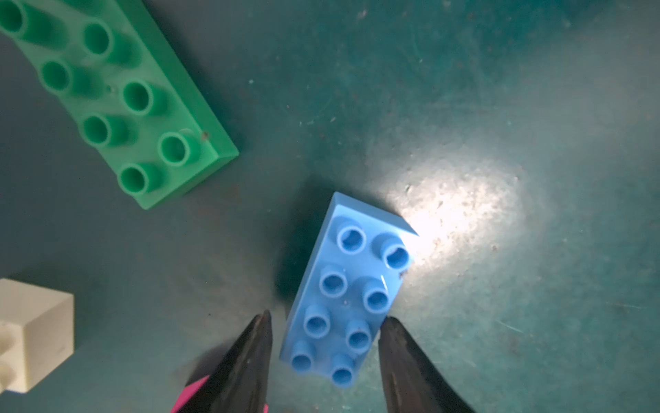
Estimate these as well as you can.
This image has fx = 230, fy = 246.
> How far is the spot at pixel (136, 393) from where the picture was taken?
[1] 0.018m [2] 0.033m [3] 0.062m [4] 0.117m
4
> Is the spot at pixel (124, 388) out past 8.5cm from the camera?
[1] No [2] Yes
2
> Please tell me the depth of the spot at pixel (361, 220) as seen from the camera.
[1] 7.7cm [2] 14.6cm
1
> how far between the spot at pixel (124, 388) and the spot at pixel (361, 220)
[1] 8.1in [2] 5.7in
2
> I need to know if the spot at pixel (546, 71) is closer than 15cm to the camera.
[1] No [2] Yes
2
